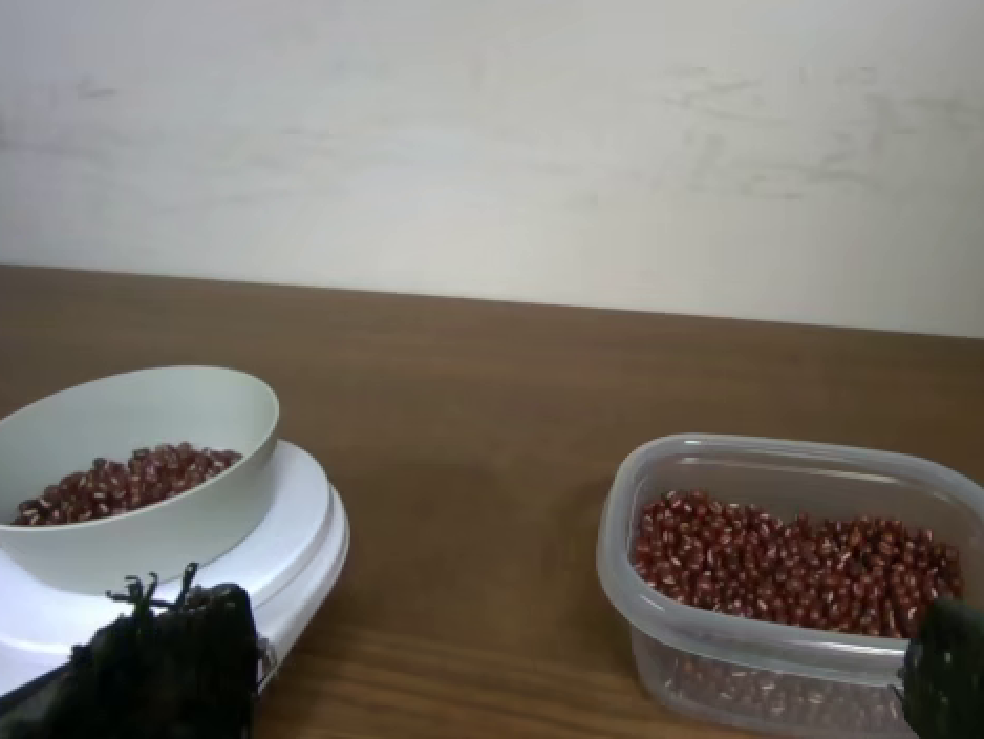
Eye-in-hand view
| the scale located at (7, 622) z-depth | 26 centimeters |
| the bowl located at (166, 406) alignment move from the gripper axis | 21 centimeters to the left and 8 centimeters down |
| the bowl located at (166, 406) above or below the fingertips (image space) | Above |
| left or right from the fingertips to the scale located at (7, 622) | Left |
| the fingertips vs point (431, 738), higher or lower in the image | Higher |
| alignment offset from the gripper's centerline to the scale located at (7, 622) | 23 centimeters to the left and 12 centimeters down |
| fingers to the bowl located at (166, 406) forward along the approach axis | 23 centimeters |
